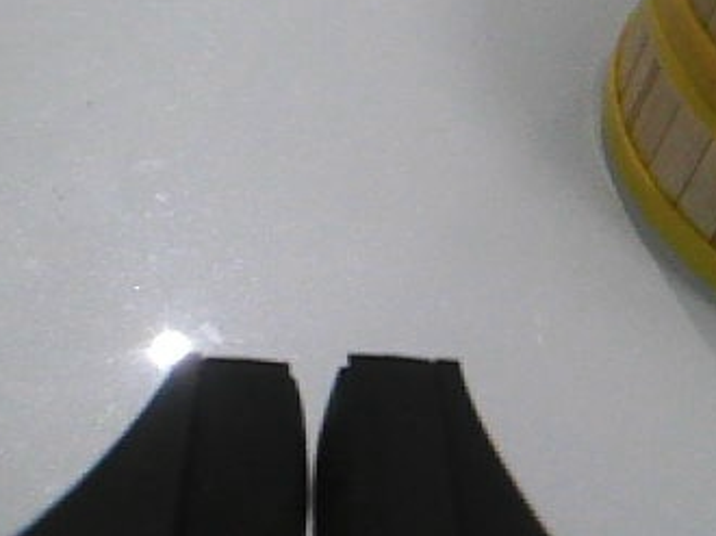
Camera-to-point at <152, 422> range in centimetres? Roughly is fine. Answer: 10
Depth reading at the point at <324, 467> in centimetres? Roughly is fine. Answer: 10
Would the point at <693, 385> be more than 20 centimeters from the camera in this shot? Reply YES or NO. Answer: YES
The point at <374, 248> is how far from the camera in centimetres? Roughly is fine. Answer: 37
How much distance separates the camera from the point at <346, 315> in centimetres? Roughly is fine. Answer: 35
